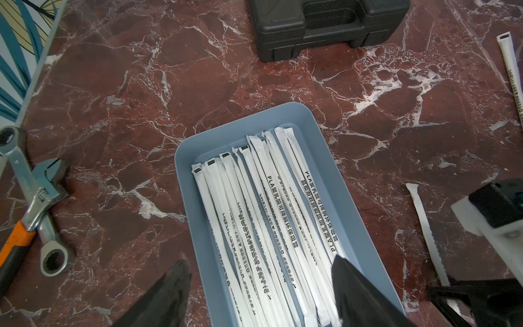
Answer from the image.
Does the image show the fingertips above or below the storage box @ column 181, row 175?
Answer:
below
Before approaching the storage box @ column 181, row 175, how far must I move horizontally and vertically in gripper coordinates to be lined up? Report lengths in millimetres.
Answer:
99 left / 28 down
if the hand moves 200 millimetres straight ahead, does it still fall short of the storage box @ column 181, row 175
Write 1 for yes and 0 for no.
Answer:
0
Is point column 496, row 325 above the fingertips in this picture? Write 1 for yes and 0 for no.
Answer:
0
